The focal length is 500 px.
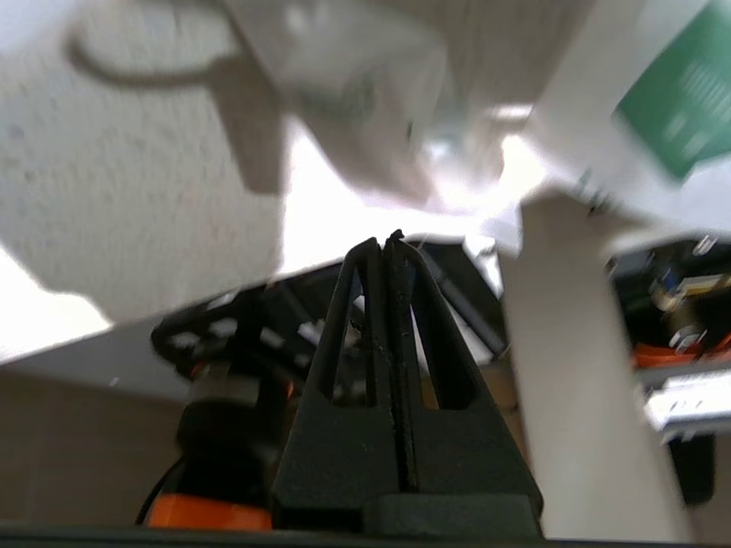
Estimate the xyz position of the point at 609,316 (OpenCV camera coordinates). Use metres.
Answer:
(0.111, 0.019, 0.230)

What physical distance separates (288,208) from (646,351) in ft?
0.927

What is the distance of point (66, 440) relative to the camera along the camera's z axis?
1.370 metres

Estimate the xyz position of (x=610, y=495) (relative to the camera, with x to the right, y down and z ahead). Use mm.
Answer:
(93, 84, 191)

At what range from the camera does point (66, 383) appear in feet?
4.621

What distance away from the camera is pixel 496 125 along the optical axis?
145mm

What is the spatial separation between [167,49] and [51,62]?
0.098ft

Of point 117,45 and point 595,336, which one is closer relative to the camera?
point 117,45

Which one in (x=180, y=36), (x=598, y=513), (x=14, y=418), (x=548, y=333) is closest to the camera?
(x=180, y=36)

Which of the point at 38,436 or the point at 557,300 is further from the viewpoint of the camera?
the point at 38,436

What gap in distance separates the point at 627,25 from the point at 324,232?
12.0 centimetres

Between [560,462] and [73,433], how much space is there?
1.555m

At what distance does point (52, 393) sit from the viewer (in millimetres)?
1373

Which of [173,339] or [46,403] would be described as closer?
[173,339]

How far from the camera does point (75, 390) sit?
4.677 feet

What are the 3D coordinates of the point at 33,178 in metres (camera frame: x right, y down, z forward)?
(-0.106, -0.031, 0.153)

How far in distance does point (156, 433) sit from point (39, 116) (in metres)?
1.680

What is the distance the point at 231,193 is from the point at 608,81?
114mm

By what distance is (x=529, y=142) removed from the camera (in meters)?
0.150

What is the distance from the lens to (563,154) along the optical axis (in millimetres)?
139

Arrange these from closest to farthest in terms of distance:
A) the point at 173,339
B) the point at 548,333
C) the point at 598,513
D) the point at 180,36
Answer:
the point at 180,36 → the point at 598,513 → the point at 548,333 → the point at 173,339

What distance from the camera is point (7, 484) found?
4.021 feet

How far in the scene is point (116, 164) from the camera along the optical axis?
0.151m
